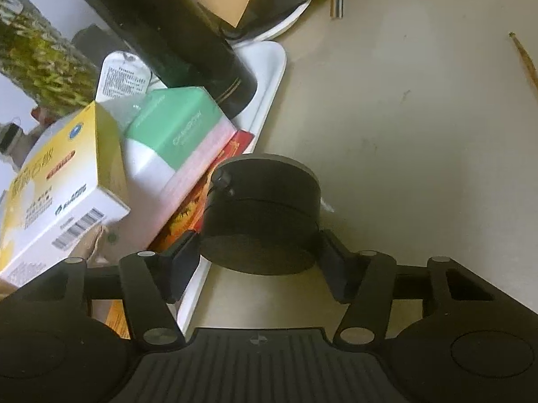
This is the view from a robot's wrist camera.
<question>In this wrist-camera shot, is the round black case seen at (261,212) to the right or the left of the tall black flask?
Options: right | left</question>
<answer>right</answer>
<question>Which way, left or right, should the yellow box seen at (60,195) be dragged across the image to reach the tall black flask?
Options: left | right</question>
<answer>right</answer>
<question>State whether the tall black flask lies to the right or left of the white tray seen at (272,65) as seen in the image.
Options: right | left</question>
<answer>left</answer>
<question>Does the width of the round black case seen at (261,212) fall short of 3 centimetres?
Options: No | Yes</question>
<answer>No</answer>
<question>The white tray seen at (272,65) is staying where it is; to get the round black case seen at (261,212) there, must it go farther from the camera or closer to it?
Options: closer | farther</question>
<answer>farther</answer>
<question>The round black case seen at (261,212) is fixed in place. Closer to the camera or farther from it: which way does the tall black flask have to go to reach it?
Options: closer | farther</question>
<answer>closer</answer>
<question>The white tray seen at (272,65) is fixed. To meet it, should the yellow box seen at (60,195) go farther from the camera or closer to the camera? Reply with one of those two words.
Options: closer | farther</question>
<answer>farther</answer>
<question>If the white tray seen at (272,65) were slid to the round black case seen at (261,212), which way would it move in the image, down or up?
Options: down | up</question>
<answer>down</answer>
